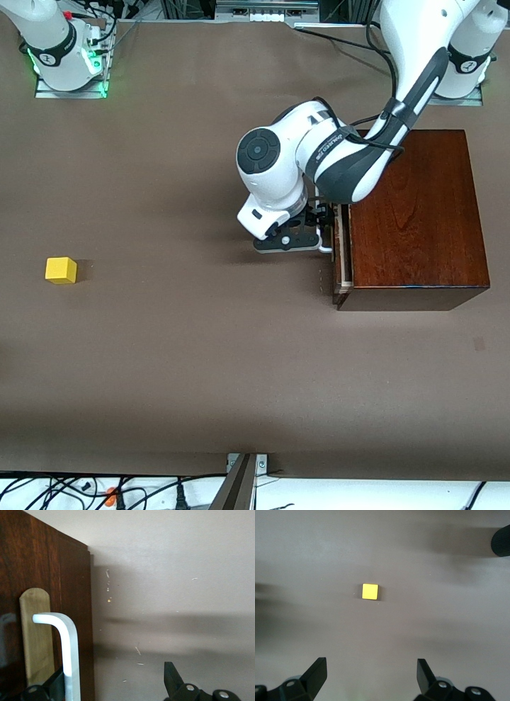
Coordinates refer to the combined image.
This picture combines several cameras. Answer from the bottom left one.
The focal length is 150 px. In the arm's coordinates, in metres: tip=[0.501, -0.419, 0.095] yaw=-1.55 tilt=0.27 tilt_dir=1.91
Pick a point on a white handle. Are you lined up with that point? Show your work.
White handle: at (68, 649)
Where the gripper would land: (137, 633)
Gap right in the picture ≈ -0.027 m
Gap up in the picture ≈ 0.036 m, ignoring height (the point only appears below the landing spot because of the viewpoint)
Picture right, in the arm's axes = (cos(yaw), sin(yaw)) = (cos(-1.55), sin(-1.55)) = (0.021, -1.000)
Picture up, in the arm's axes = (-sin(yaw), cos(yaw)) = (1.000, 0.021)
Move = gap right × picture right + gap up × picture up = -0.027 × (0.021, -1.000) + 0.036 × (1.000, 0.021) = (0.035, 0.028) m
Goal = tip + move = (0.501, -0.419) + (0.035, 0.028) = (0.536, -0.391) m
Length of the move = √(0.035² + 0.028²) = 0.045 m
Lined up (within 0.02 m)? 0.045 ≥ 0.02, so no
